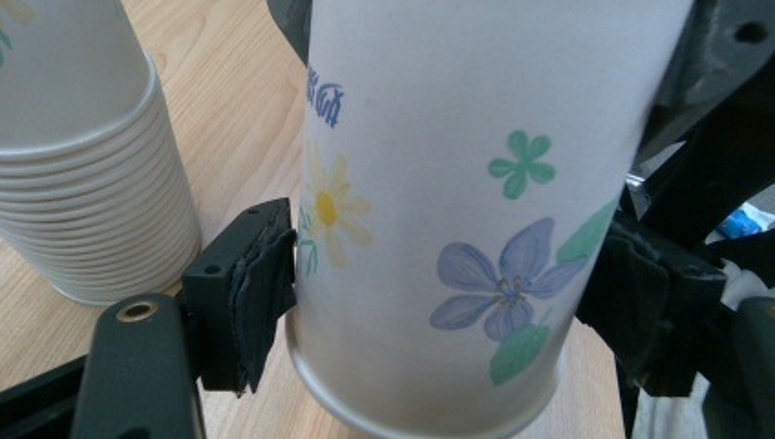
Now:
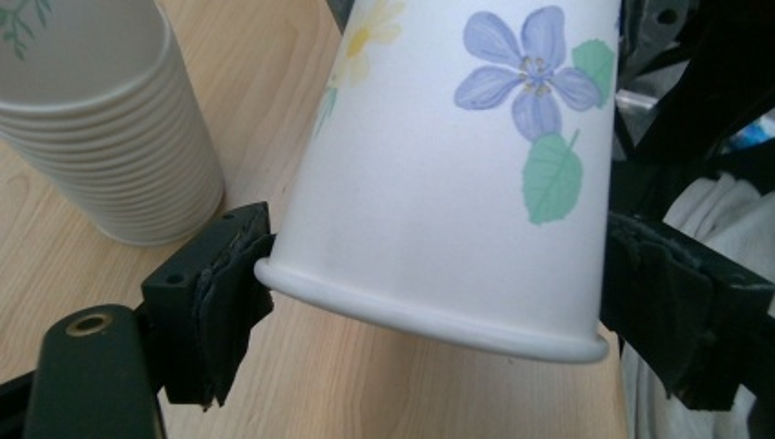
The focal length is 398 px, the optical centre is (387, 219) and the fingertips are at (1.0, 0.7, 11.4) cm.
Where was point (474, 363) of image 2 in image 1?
out of view
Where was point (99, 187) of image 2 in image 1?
[56, 240]
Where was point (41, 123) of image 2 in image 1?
out of view
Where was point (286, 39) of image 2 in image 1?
[284, 97]
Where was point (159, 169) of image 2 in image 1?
[127, 222]
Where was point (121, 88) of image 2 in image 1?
[93, 133]
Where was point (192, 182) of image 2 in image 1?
[164, 237]
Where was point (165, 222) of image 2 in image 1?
[128, 280]
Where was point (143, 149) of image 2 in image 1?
[113, 199]
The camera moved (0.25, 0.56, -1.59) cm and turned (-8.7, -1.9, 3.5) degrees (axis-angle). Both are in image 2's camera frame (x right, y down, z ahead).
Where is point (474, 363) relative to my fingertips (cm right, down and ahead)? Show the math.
Match in image 1: out of view, so can't triangulate
Estimated depth ≈ 20.7 cm
Right of the camera = (x - centre x) · depth / focal length = (474 - 387) · 20.7 / 398 = 4.5 cm
Down from the camera = (y - centre y) · depth / focal length = (363 - 219) · 20.7 / 398 = 7.5 cm
Offset = (right, down, depth) - fingertips = (4.5, 7.5, 20.7) - (1.0, 0.7, 11.4) = (3.5, 6.8, 9.3) cm
If I closed now, would that point be between the fingertips? no
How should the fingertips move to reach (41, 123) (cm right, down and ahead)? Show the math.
Match in image 1: out of view, so can't triangulate
Estimated depth ≈ 13.2 cm
Right of the camera = (x - centre x) · depth / focal length = (41 - 387) · 13.2 / 398 = -11.5 cm
Down from the camera = (y - centre y) · depth / focal length = (123 - 219) · 13.2 / 398 = -3.2 cm
Offset = (right, down, depth) - fingertips = (-11.5, -3.2, 13.2) - (1.0, 0.7, 11.4) = (-12.5, -3.9, 1.8) cm
If I closed now, would that point be between the fingertips? no
